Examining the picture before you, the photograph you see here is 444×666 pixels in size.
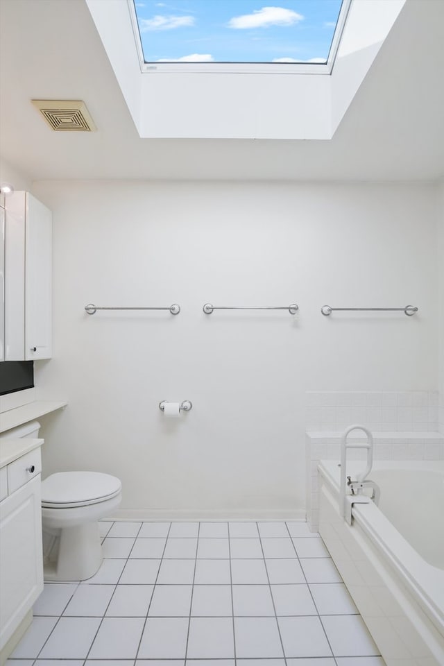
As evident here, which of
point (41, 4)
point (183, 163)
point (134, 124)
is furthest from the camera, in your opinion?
point (183, 163)

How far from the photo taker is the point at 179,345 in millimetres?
2543

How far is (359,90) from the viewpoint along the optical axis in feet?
5.35

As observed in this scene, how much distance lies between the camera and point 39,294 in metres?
2.37

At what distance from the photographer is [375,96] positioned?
5.47 feet

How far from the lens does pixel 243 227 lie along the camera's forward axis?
255 centimetres

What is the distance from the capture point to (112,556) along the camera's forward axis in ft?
6.98

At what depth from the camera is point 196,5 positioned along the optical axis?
5.98 ft

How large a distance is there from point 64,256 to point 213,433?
1.55 meters

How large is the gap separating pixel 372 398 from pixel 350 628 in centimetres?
131

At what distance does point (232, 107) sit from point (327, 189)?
88 centimetres

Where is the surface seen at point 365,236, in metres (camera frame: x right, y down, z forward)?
(0.96, -0.65, 2.55)

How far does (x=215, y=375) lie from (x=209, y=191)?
4.02 ft

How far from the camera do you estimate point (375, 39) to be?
4.72ft

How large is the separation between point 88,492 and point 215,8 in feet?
8.11

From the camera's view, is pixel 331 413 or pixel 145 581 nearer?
pixel 145 581

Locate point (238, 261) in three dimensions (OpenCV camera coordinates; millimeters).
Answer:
(109, -474, 2551)

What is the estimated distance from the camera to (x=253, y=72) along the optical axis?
2.01 m

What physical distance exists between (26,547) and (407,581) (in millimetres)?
1436

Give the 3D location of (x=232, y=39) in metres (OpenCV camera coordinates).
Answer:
(0.05, -1.48, 1.93)

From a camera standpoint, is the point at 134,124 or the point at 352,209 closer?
the point at 134,124

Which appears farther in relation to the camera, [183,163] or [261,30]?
[183,163]

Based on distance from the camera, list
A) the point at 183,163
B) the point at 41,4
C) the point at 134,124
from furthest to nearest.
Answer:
the point at 183,163 → the point at 134,124 → the point at 41,4
